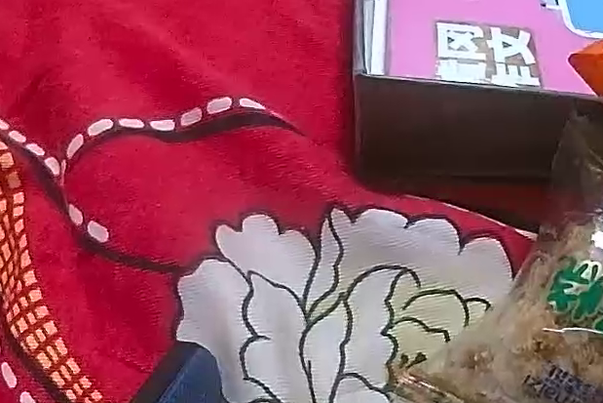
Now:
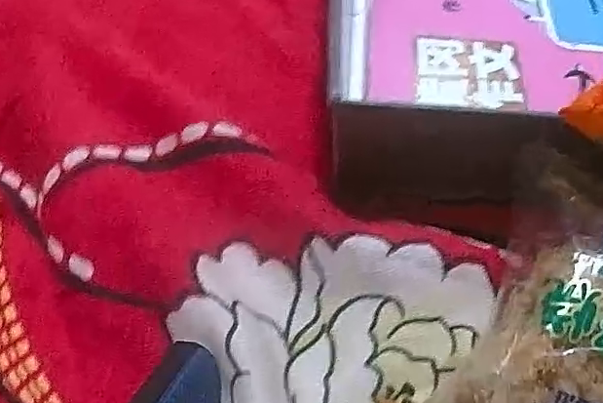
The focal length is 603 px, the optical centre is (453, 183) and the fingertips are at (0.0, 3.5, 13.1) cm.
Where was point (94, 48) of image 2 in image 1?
[120, 26]
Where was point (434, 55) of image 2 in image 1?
[454, 38]
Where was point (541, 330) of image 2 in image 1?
[546, 305]
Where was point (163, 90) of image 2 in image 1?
[188, 66]
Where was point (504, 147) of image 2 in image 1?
[522, 129]
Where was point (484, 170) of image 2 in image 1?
[502, 150]
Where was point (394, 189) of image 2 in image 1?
[416, 169]
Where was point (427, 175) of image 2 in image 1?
[446, 153]
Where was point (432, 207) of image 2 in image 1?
[450, 183]
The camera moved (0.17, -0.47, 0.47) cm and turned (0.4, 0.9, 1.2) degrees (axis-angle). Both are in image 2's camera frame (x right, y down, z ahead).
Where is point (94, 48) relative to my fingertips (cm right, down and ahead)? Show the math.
Match in image 1: (120, 26)
Lens distortion: too large to triangulate
Estimated depth ≈ 14.3 cm
Right of the camera ≈ -10.0 cm
Down from the camera ≈ -3.7 cm
Offset = (right, down, depth) − fingertips = (-10.0, -3.7, 14.3) − (0.0, 3.5, 13.1) = (-10.0, -7.2, 1.2) cm
Would the fingertips close on that exact spot? no
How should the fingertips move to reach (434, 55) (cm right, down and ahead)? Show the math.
Match in image 1: (454, 38)
Lens distortion: too large to triangulate
Estimated depth ≈ 17.3 cm
Right of the camera = (x − centre x) × depth / focal length = (434 − 453) × 17.3 / 603 = -0.5 cm
Down from the camera = (y − centre y) × depth / focal length = (55 − 183) × 17.3 / 603 = -3.7 cm
Offset = (right, down, depth) − fingertips = (-0.5, -3.7, 17.3) − (0.0, 3.5, 13.1) = (-0.5, -7.2, 4.2) cm
Would the fingertips close on that exact spot? no
